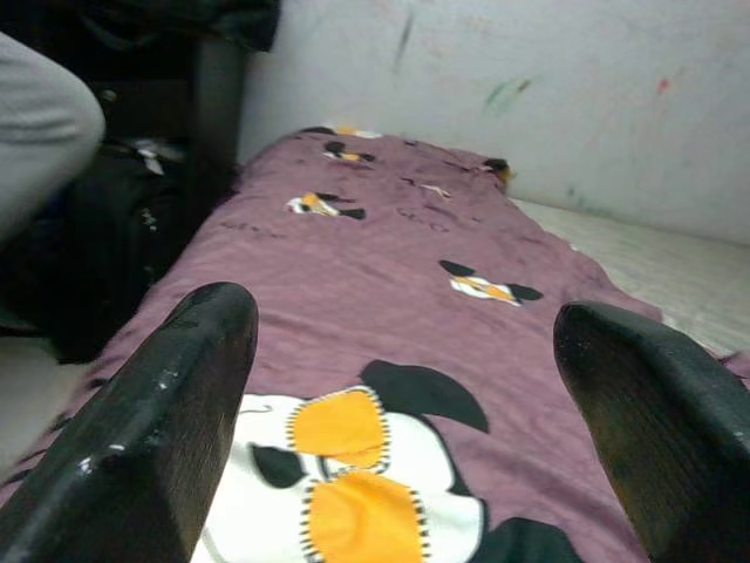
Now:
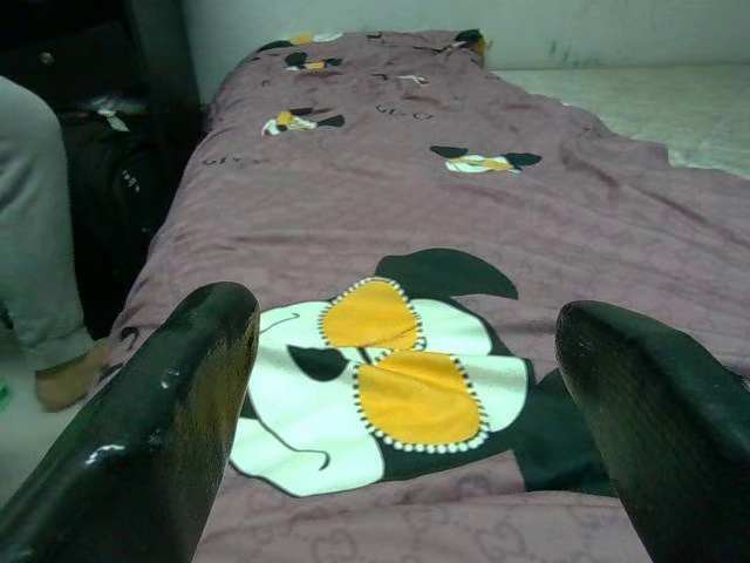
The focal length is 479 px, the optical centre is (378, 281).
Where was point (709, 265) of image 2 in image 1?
hidden
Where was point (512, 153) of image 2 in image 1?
[516, 284]
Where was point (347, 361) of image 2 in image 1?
[304, 474]
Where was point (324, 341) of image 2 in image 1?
[288, 443]
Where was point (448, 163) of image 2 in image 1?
[453, 281]
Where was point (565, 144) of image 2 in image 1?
[568, 288]
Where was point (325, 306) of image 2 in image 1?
[299, 404]
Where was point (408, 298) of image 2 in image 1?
[383, 410]
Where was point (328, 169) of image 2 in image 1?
[338, 260]
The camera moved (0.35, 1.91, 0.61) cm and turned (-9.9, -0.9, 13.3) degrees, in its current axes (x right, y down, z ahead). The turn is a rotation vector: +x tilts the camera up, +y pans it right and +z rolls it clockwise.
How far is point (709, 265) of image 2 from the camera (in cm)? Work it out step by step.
In image 1: hidden, so can't triangulate
Depth by eye ≈ 38.4 cm
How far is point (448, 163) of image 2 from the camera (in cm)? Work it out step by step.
In image 1: (453, 281)
Lens distortion: small
Without the rotation = (453, 281) rotated by (9.9, 0.9, -13.3) degrees = (450, 179)
Parallax in y = 179 − 163 = 16 px
Pixels from centre = 179 − 281 = -102 px
Depth = (focal length × move down − pixels from centre × move ahead) / parallax = (479 × 1.91 − (-102) × 0.61) / 16 = (914.89 − (-62.22)) / 16 = 977.11 / 16 = 61.1 cm
